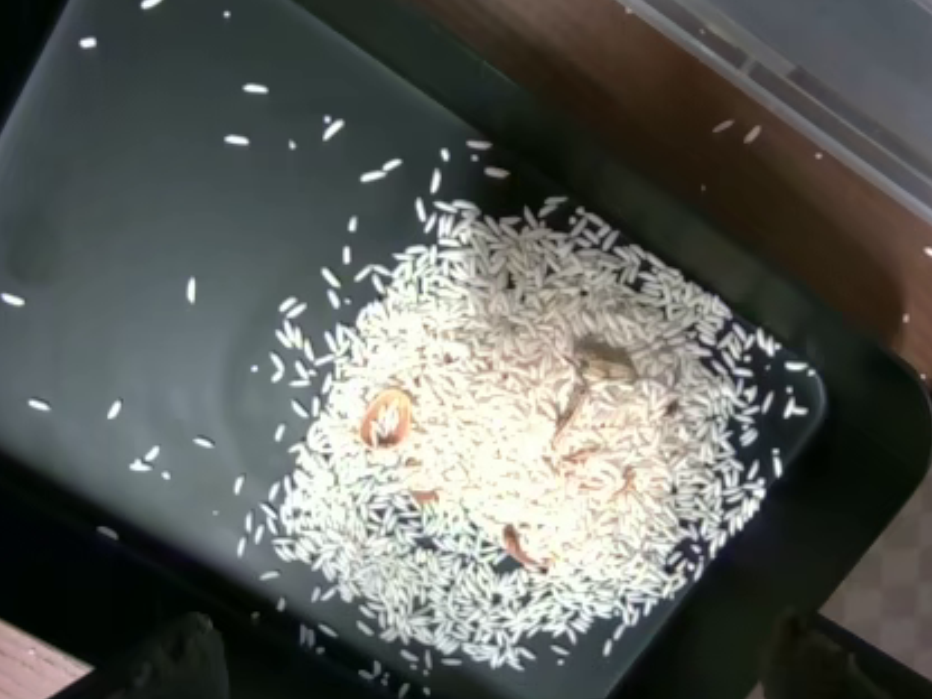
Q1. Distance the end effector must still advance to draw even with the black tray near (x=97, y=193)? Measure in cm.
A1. 13.7cm

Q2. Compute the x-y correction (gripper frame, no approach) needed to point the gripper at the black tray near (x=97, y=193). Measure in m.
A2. Left: 0.110m and up: 0.033m

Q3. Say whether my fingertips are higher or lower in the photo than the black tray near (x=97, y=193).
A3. Lower

